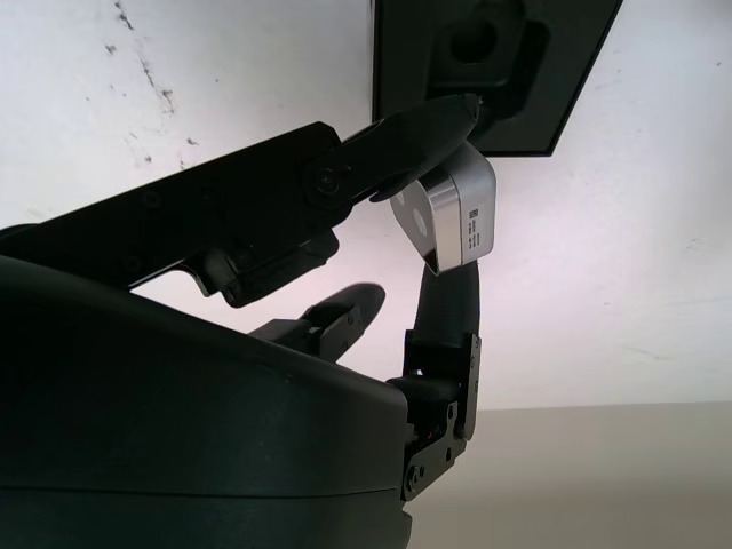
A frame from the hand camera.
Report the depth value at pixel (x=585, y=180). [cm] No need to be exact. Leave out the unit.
28
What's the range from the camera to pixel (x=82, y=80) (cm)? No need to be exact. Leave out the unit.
22
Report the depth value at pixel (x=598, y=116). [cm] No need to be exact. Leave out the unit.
24
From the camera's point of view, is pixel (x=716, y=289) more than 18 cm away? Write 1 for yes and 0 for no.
1
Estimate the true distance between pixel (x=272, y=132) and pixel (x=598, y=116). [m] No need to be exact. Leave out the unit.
0.18
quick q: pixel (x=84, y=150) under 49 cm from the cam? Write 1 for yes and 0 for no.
1
